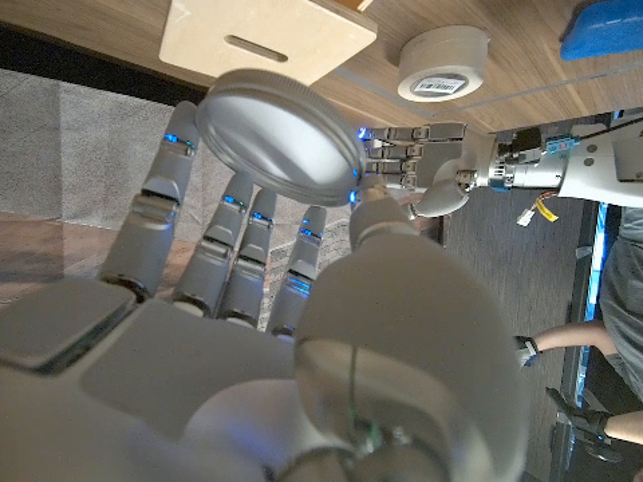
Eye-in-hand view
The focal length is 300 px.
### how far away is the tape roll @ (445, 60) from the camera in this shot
approx. 16.5 inches

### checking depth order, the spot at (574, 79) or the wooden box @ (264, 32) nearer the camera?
the wooden box @ (264, 32)

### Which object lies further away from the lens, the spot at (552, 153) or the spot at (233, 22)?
the spot at (552, 153)

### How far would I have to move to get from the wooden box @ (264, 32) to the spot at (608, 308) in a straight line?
approx. 53.9 inches

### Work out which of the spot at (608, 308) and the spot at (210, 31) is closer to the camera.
the spot at (210, 31)

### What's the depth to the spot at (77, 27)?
approx. 15.7 inches

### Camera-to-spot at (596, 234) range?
approx. 66.3 inches

